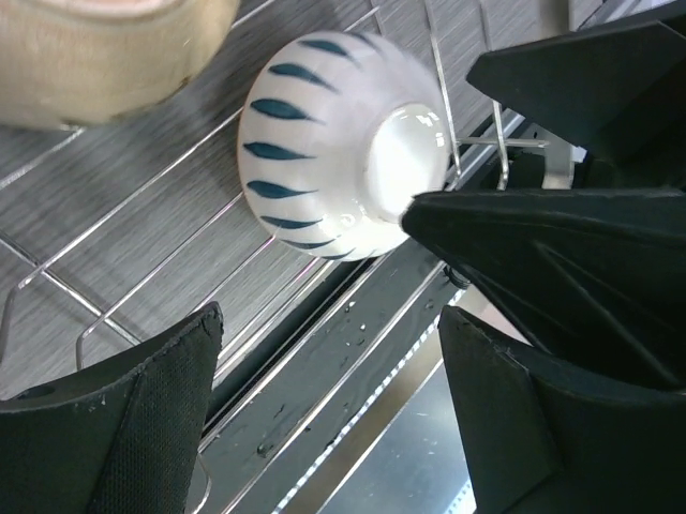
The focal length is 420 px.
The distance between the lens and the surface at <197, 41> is 11.6 centimeters.
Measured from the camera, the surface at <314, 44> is 17.6 centimeters away.
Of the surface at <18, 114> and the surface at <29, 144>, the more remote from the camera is the surface at <29, 144>.
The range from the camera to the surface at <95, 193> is 18.2 centimeters.
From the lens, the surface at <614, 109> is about 16.8 centimeters away.
